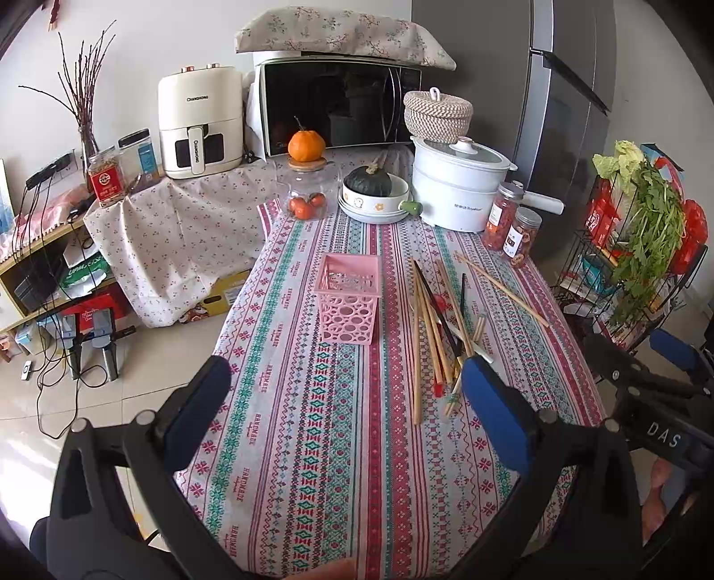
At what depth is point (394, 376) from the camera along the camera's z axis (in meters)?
0.326

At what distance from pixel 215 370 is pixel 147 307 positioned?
77.3cm

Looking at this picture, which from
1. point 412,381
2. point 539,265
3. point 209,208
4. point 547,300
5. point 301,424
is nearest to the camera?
point 301,424

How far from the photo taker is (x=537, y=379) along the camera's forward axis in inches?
11.93

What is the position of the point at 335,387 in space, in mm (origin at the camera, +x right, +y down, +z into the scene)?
(-11, 129, 315)

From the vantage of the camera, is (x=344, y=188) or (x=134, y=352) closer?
(x=344, y=188)

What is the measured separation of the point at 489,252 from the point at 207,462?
614mm

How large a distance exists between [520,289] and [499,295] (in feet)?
0.195

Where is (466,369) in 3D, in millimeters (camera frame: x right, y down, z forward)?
(51, 37, 103)

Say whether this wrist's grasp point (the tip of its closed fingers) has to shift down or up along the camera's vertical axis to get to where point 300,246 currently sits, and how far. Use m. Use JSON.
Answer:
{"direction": "up", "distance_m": 0.100}

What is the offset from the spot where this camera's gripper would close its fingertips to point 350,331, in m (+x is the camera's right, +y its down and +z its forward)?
(0.008, 0.030, 0.216)

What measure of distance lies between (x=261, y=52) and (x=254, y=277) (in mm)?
540

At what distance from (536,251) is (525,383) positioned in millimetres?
839

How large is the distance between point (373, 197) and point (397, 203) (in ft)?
0.183

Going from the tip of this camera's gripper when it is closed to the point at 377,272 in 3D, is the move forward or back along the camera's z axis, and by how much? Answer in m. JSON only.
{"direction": "forward", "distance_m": 0.194}

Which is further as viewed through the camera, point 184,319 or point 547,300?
point 184,319

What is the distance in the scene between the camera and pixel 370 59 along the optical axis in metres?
0.527

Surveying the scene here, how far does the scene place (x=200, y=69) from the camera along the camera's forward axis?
434mm

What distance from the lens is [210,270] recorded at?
26.95 inches

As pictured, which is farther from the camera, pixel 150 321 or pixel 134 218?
pixel 150 321

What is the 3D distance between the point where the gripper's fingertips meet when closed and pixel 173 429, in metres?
0.087

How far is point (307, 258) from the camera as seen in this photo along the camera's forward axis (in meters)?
0.494

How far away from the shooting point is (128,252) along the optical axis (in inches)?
22.15

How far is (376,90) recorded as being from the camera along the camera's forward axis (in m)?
0.596

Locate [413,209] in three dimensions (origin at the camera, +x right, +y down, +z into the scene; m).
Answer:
(0.140, -0.143, 0.532)

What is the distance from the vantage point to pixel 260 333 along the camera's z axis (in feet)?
1.214

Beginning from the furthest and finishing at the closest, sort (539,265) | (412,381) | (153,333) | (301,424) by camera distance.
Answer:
1. (539,265)
2. (153,333)
3. (412,381)
4. (301,424)
